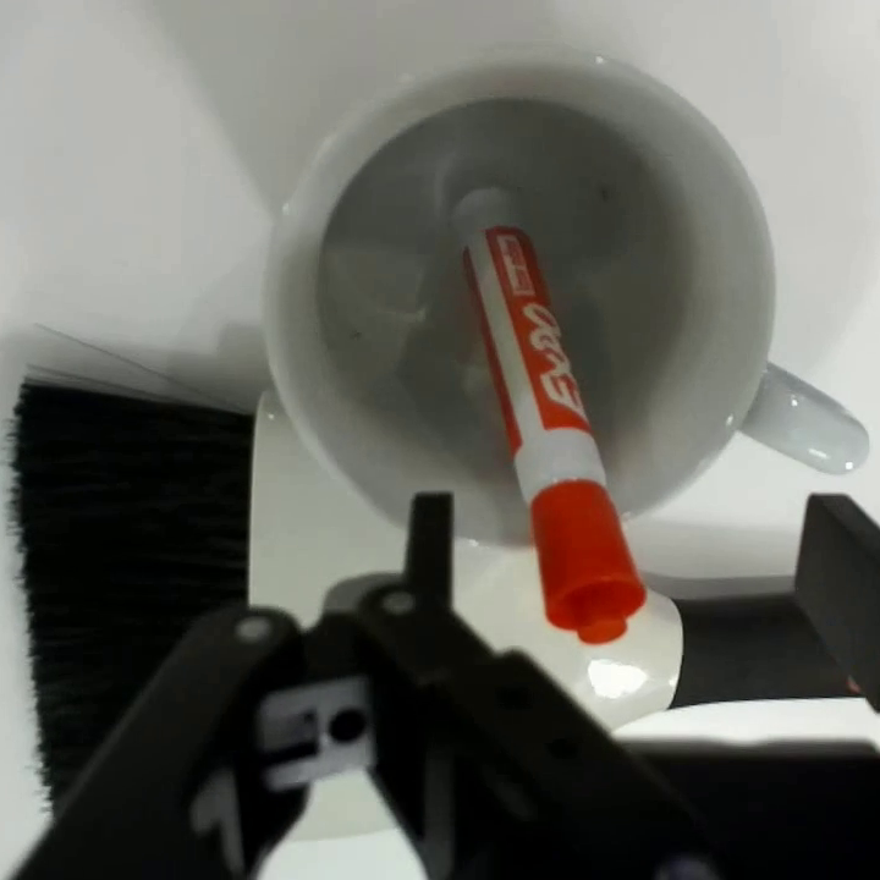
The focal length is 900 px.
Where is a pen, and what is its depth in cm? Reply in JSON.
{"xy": [532, 356], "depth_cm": 19.3}
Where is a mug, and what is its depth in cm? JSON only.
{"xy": [736, 281], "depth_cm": 17.6}
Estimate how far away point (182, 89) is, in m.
0.221
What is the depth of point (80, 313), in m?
0.238
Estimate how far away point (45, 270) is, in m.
0.233
